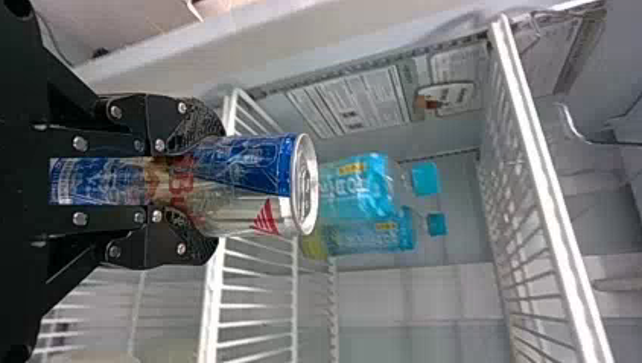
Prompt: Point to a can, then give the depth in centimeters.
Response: (257, 176), 15.1 cm

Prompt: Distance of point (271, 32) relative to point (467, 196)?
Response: roughly 43.8 cm

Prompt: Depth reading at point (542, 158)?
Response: roughly 23.6 cm

